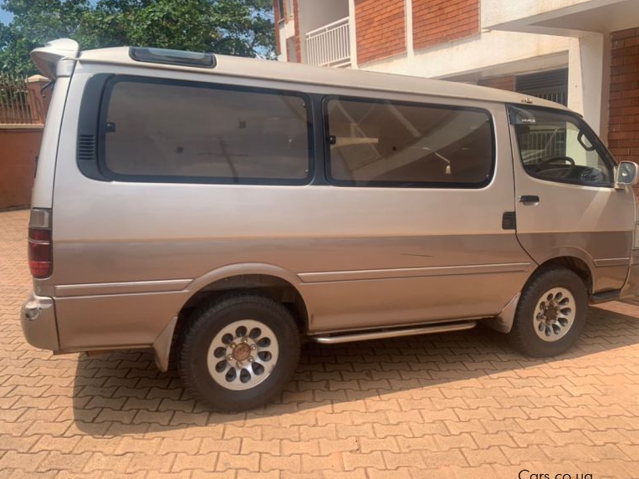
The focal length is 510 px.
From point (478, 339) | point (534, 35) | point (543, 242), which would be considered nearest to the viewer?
point (543, 242)

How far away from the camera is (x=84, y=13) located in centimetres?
1722

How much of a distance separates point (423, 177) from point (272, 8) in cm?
2303

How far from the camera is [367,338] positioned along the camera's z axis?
3.51 meters

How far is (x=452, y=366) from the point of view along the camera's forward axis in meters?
4.02

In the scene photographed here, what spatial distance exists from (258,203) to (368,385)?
1.59m

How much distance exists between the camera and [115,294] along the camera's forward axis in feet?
9.31

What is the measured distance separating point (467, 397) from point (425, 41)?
675cm

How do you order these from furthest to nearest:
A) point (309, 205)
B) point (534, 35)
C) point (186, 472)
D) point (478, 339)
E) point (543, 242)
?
point (534, 35) > point (478, 339) > point (543, 242) > point (309, 205) > point (186, 472)

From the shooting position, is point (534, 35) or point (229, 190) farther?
point (534, 35)

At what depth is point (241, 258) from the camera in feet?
9.96

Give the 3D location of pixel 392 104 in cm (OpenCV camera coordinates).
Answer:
(50, -93, 350)

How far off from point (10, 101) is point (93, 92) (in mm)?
12480

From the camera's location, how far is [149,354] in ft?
14.0

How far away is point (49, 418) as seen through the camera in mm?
3182

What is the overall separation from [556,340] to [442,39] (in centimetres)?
568

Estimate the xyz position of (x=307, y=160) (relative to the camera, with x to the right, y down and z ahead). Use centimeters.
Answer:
(-8, -50, 321)

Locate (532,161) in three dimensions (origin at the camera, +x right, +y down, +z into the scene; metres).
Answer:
(1.64, -0.60, 3.92)

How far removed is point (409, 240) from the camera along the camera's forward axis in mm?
3460

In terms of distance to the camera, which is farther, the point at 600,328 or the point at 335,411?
the point at 600,328

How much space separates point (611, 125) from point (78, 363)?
19.7 feet

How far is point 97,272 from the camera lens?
279 centimetres
